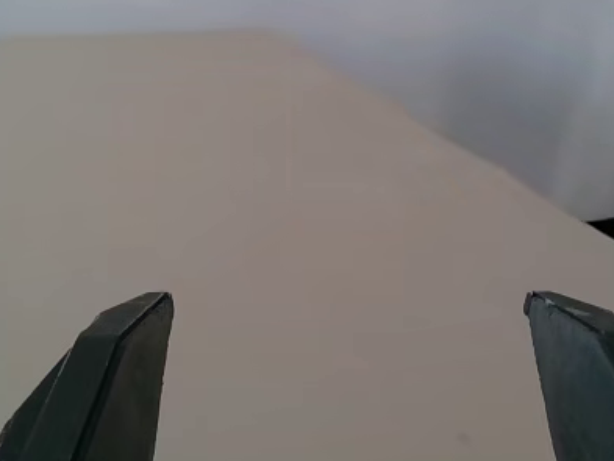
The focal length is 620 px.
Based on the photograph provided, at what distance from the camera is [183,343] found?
27.2 cm

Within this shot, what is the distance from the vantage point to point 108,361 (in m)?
0.090

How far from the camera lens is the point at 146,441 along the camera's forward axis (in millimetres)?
100

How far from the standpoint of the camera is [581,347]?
9.9 centimetres

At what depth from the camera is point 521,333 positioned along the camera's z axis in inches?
11.33

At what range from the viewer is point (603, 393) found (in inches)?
3.58

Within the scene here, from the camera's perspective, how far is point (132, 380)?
9.5 cm
